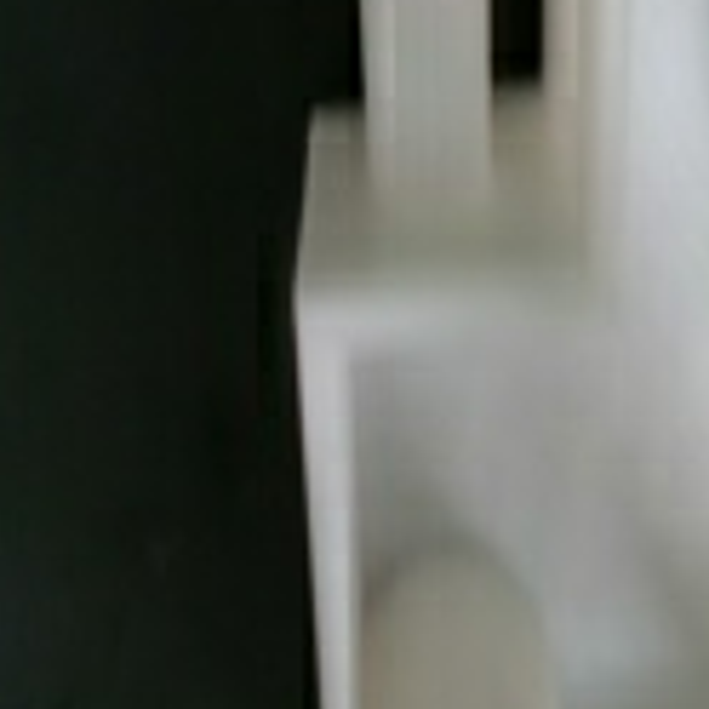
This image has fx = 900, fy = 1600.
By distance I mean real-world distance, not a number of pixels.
[INFO] distance between the point at (254, 260) and the point at (363, 283): 3.4 centimetres
[INFO] the point at (340, 37) depth: 11.7 centimetres
[INFO] the point at (414, 271) distance from lens: 9.6 centimetres
[INFO] distance from camera to the point at (357, 397): 12.7 centimetres
[INFO] more distant of the point at (363, 283) / the point at (694, 260): the point at (694, 260)
